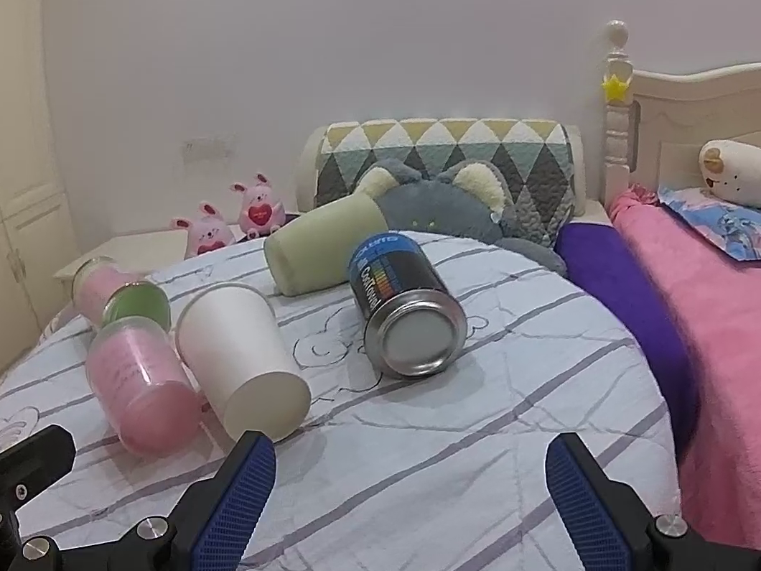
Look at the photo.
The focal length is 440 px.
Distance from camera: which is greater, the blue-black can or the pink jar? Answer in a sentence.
Depth comparison of the blue-black can and the pink jar: the farther is the blue-black can.
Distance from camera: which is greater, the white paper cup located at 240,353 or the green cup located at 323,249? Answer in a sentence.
Depth comparison of the white paper cup located at 240,353 and the green cup located at 323,249: the farther is the green cup.
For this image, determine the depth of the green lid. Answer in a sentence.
Relative to the camera, the green lid sits at a depth of 29.1 cm.
